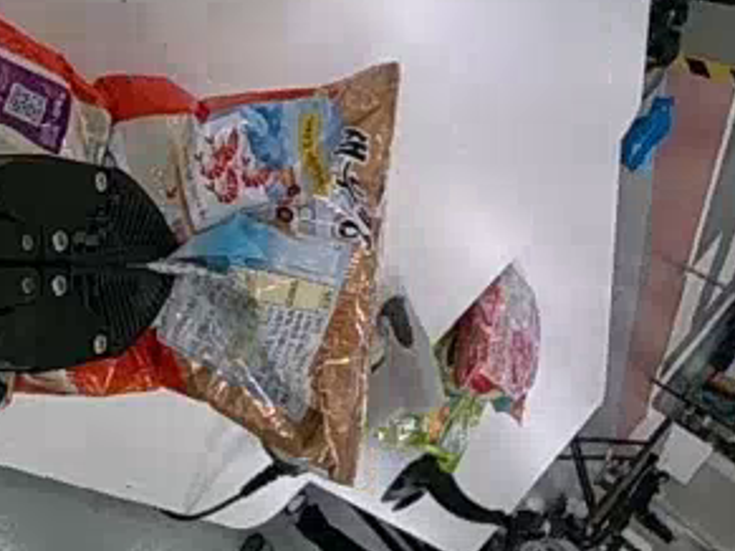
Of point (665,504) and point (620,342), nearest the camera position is point (620,342).
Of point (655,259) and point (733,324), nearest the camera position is point (655,259).
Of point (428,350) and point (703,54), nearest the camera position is point (428,350).
